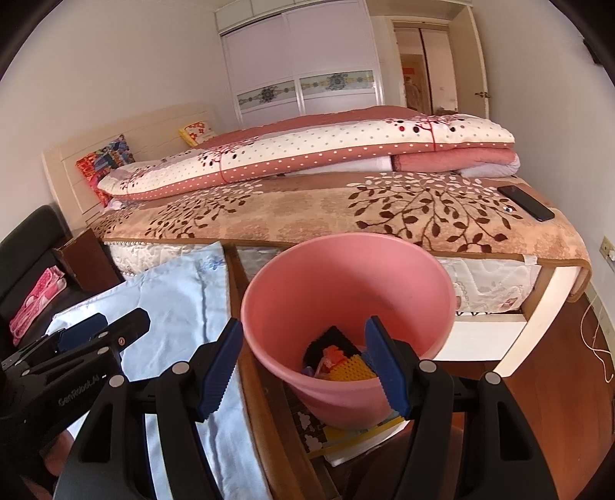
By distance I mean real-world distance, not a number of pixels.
Input: What's the spatial distance between the spot at pixel (x=334, y=205) and the spot at pixel (x=492, y=302)? A rough figure will do.
Output: 40 cm.
Input: Between the spot at pixel (x=140, y=145) and the spot at pixel (x=334, y=205), which is nearer the lens?
Output: The spot at pixel (x=334, y=205).
Input: Let me know the depth of the spot at pixel (x=248, y=65). A rough figure will do.
Output: 204 cm.
Input: Where along the depth axis is the spot at pixel (x=492, y=302), counting from the camera? A rough figure will do.
Output: 38 cm.
Input: Let me know whether the spot at pixel (x=325, y=98) is farther from the camera than 400 cm. Answer yes or no.
Output: No.
Input: closer to camera: the spot at pixel (x=176, y=79) or the spot at pixel (x=492, y=198)?
Output: The spot at pixel (x=492, y=198).
